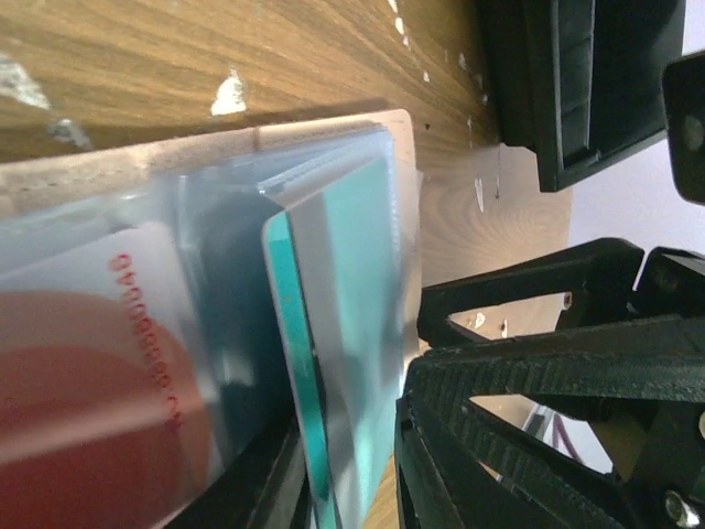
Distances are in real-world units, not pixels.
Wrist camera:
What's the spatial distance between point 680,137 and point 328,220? approx. 4.5 inches
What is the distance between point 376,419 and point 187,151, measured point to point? approx. 3.0 inches
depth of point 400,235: approx. 4.8 inches
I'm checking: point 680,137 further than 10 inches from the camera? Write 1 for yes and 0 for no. 0
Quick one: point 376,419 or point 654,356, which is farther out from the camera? point 376,419
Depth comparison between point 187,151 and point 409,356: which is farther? point 409,356
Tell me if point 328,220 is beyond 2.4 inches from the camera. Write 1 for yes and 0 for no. 1
